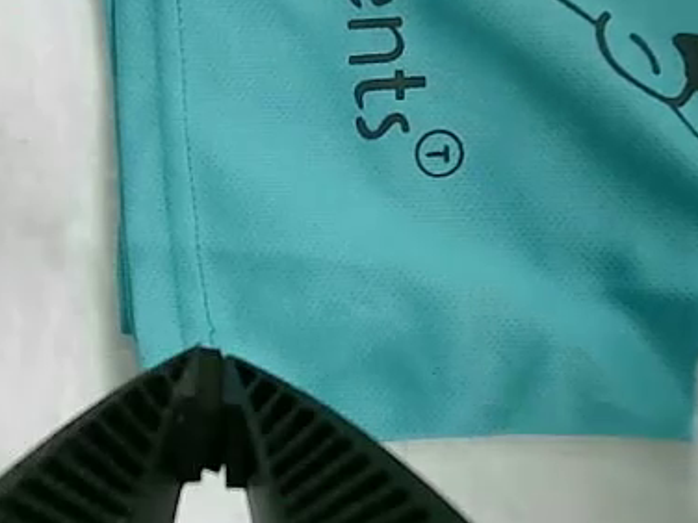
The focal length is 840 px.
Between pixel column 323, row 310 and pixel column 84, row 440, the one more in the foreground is pixel column 84, row 440.
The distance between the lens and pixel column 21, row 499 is 9 cm.
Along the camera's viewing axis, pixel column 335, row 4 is 20 cm out.
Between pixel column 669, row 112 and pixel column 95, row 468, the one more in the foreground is pixel column 95, row 468.
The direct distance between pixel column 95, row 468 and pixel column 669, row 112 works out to 16 cm.
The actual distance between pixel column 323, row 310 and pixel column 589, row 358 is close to 6 cm.
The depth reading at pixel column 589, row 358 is 20 cm.
